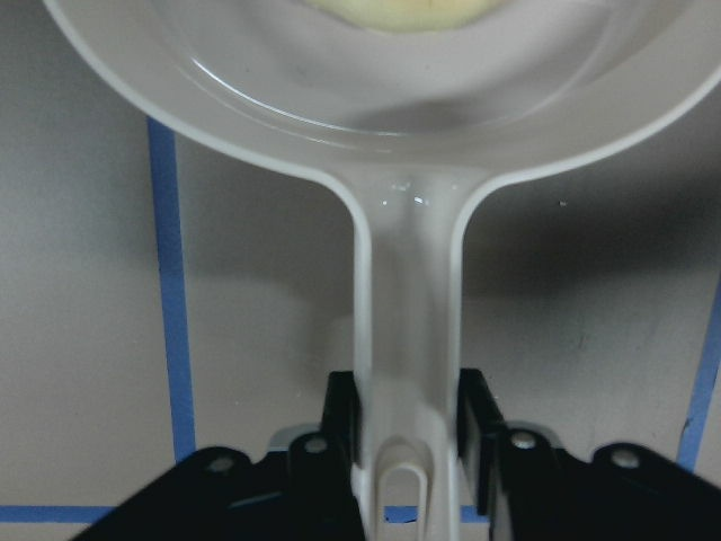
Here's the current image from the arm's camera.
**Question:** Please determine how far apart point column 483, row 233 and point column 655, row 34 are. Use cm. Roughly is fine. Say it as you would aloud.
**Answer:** Nine centimetres

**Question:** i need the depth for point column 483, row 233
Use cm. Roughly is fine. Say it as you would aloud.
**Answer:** Twenty-two centimetres

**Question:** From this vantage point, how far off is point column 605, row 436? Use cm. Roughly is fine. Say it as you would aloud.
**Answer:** Twenty-five centimetres

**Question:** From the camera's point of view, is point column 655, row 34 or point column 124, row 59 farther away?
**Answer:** Point column 655, row 34

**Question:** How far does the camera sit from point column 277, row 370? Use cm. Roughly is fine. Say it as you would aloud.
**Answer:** Twenty-three centimetres

